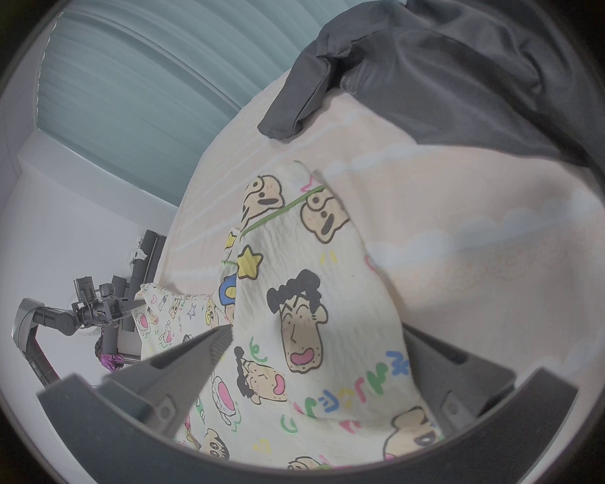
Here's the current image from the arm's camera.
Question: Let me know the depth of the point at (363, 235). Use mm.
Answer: around 100 millimeters

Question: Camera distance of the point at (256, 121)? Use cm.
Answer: around 41.4 centimeters

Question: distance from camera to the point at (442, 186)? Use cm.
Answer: around 8.0 centimeters

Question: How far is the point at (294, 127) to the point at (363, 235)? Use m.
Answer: around 0.188 meters

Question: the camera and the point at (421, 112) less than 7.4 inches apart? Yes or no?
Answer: yes

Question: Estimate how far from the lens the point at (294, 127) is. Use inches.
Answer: around 7.9 inches

